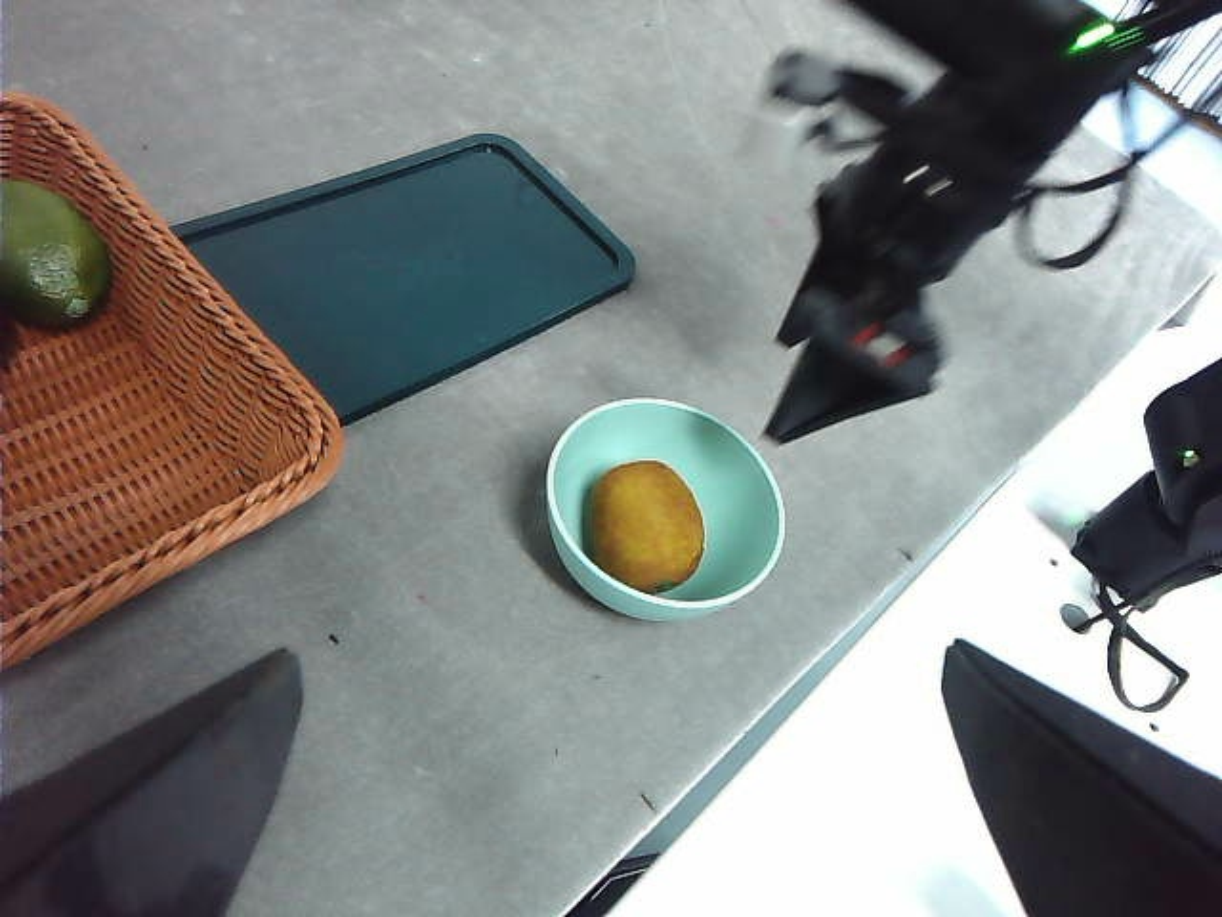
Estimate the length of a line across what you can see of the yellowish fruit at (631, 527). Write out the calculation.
Real size ≈ 5.8 cm
Edge pixels: (587, 527), (703, 527)
Apparent size = 703 - 587 = 116 px
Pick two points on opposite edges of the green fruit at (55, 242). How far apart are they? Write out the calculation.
Real size ≈ 6.5 cm
Edge pixels: (55, 193), (55, 327)
Apparent size = 327 - 193 = 134 px
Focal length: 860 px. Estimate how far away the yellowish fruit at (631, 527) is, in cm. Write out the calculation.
Distance from the camera = focal length · real size / apparent size = 860 · 5.8 / 116 = 43.0 cm
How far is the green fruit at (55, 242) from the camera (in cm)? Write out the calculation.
Distance from the camera = focal length · real size / apparent size = 860 · 6.5 / 134 = 41.7 cm
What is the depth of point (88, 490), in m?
0.392
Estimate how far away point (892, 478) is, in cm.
54.8
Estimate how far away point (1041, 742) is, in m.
0.096
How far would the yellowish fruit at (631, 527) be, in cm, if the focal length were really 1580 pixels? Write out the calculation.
Distance from the camera = focal length · real size / apparent size = 1580 · 5.8 / 116 = 79.0 cm
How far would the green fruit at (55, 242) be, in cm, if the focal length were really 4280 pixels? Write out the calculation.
Distance from the camera = focal length · real size / apparent size = 4280 · 6.5 / 134 = 207.6 cm
